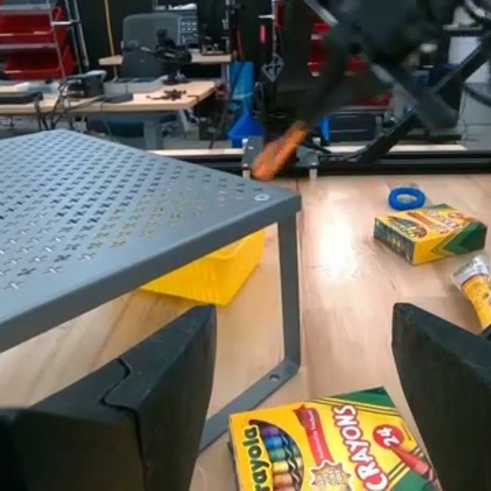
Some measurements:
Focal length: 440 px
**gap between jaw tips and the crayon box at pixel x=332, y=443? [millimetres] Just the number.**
160

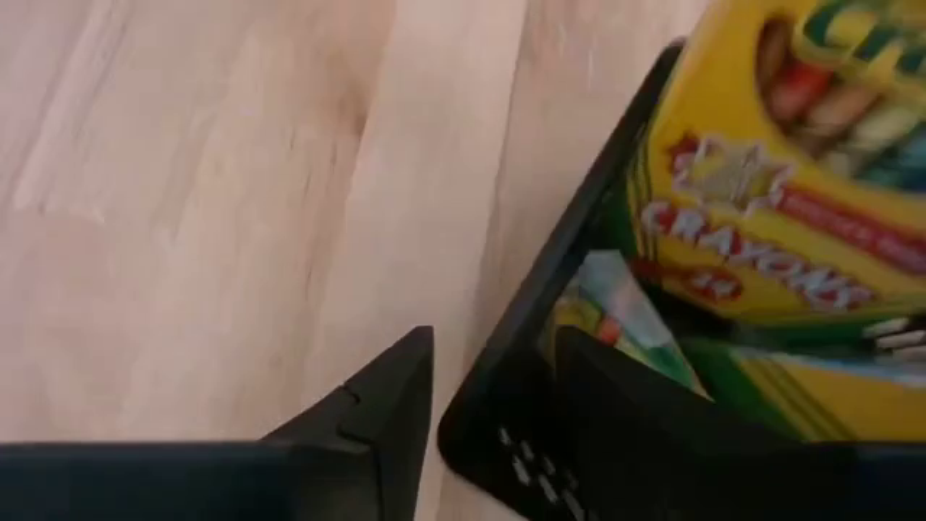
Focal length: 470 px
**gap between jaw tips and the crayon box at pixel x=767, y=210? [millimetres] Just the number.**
58

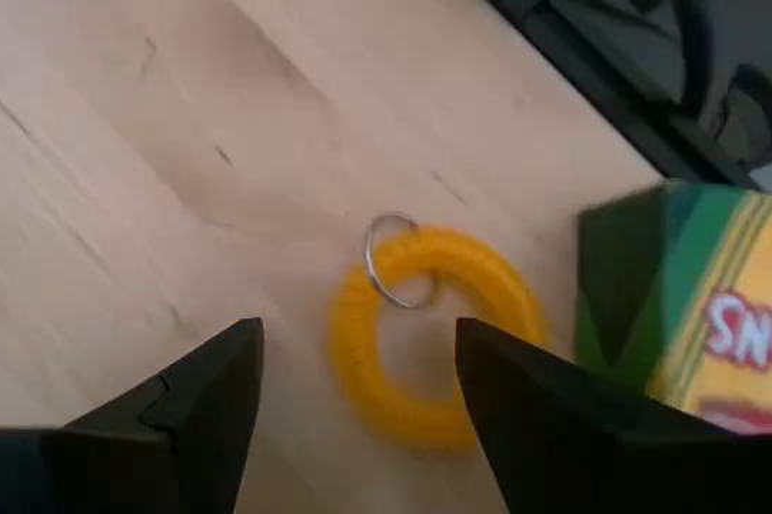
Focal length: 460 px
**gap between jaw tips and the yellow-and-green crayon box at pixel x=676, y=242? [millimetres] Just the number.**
68

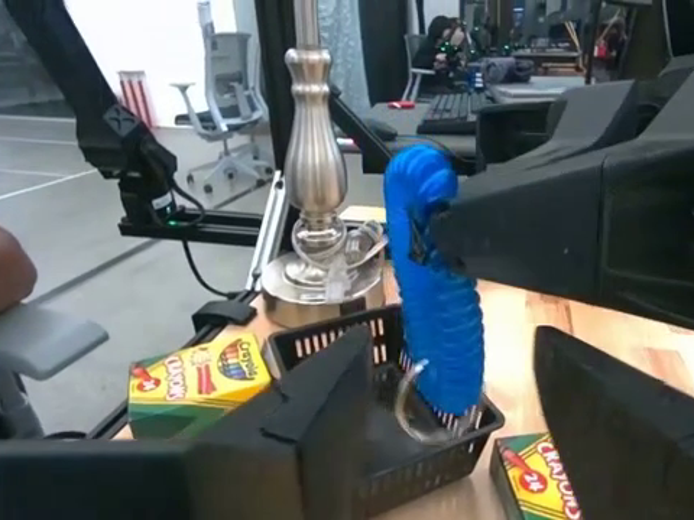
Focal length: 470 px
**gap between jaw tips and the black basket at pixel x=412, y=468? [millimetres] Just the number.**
183

